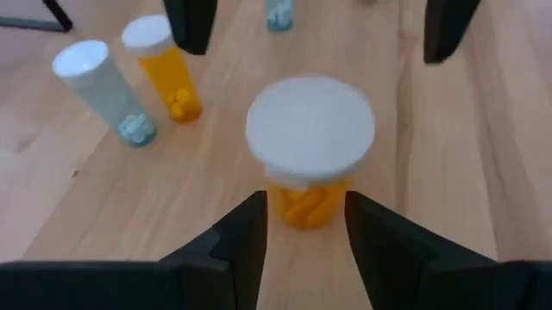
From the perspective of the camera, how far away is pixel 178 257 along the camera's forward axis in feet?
0.192

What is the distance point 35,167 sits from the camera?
0.174 metres

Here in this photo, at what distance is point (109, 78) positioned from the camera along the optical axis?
0.448 feet

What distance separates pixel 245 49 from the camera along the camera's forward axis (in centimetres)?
22.1

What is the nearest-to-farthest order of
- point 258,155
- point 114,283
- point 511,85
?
point 114,283
point 258,155
point 511,85

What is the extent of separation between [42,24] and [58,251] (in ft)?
0.745

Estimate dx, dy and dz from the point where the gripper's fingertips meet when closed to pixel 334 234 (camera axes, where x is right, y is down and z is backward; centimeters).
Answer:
(1.8, 2.0, -3.2)

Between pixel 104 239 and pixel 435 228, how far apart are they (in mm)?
172

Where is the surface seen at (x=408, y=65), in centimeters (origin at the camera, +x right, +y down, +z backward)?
(9.4, -6.7, -20.1)

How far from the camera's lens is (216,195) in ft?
0.513

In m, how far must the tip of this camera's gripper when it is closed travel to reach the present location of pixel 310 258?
0.041

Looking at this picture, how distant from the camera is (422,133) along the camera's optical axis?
0.558 feet

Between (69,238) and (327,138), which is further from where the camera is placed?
(69,238)

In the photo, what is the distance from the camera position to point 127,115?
0.160m

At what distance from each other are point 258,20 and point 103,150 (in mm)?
162

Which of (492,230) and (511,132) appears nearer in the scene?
(492,230)

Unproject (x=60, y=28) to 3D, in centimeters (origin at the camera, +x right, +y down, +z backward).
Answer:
(-19.5, -11.6, -24.7)

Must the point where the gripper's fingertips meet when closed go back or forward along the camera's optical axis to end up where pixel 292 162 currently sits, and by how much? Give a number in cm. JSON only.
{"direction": "back", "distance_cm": 2.0}

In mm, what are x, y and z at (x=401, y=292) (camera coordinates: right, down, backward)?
(29, 32, -65)

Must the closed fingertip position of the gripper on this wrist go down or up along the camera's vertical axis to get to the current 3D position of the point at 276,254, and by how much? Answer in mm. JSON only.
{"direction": "down", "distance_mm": 29}

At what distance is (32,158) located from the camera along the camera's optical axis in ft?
0.583

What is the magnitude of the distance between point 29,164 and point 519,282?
235 millimetres

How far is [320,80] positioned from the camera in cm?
10.8

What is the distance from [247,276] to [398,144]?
0.426 feet

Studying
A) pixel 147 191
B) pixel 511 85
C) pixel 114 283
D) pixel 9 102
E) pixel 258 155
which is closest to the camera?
pixel 114 283

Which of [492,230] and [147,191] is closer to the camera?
[492,230]

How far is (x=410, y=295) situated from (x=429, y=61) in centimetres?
5.5
